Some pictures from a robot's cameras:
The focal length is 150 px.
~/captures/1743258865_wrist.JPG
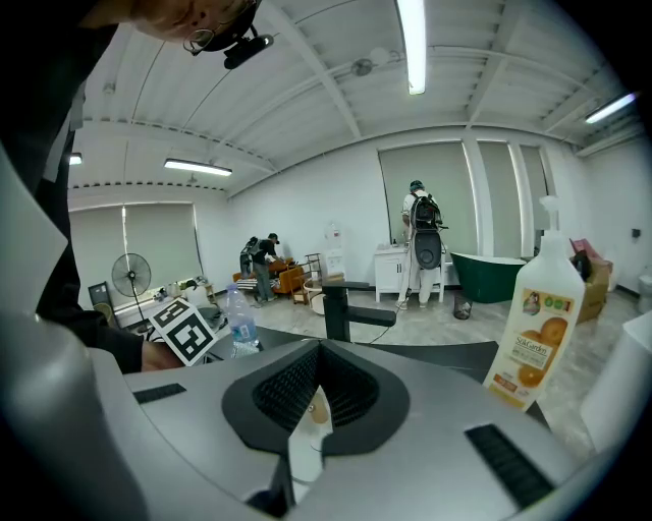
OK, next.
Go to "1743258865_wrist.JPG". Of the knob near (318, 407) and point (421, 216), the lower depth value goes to the knob near (318, 407).
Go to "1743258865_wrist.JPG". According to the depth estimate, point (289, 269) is 2.86 m from the camera.
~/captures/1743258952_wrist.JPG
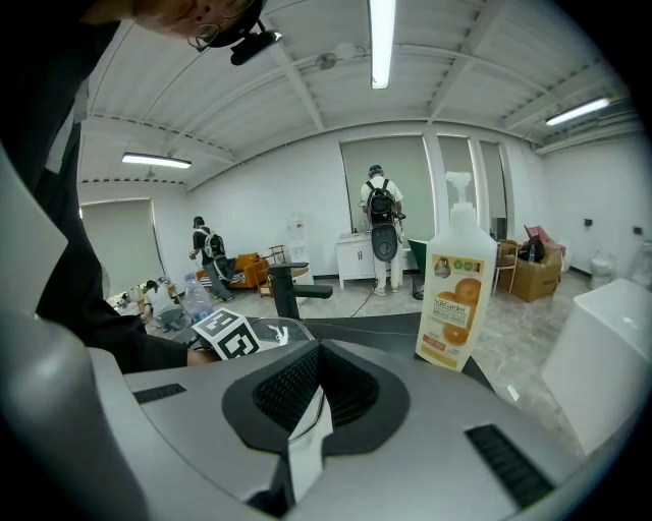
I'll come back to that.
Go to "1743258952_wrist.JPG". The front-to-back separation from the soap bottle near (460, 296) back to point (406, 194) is 2.17 m.
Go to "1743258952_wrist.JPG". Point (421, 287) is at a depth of 1.69 m.
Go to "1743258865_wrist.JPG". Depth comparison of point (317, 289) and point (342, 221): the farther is point (342, 221).
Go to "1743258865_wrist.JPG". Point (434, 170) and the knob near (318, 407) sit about 3.13 m from each other.
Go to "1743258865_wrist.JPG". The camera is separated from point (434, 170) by 1.96 m.
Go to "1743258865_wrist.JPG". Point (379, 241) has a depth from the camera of 2.48 m.
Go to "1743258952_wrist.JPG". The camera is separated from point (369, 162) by 2.33 m.
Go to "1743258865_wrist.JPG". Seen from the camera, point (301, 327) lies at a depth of 1.83 m.
